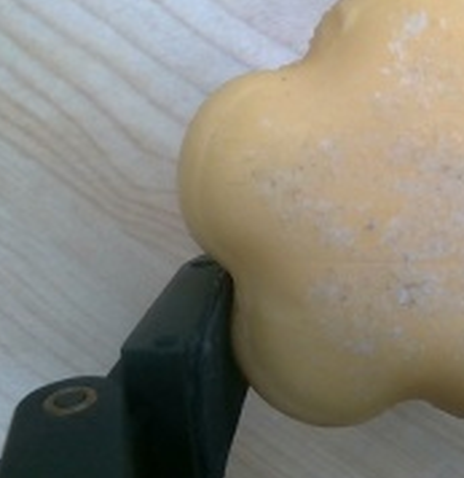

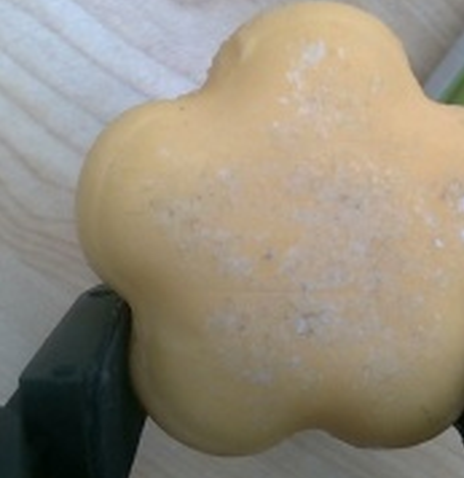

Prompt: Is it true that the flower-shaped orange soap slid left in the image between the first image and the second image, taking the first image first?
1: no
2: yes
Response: 2

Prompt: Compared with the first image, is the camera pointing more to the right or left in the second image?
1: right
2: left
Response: 1

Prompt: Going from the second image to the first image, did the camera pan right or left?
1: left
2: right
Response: 1

